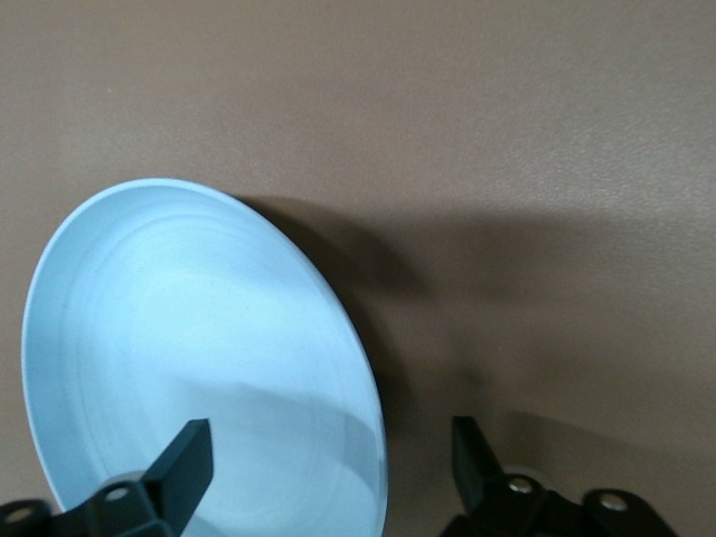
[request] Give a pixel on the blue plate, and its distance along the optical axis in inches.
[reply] (190, 348), 8.0 inches
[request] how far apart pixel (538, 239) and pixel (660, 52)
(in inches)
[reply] about 2.6 inches
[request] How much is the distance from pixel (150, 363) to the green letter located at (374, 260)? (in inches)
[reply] No green letter in view, so I can't say.
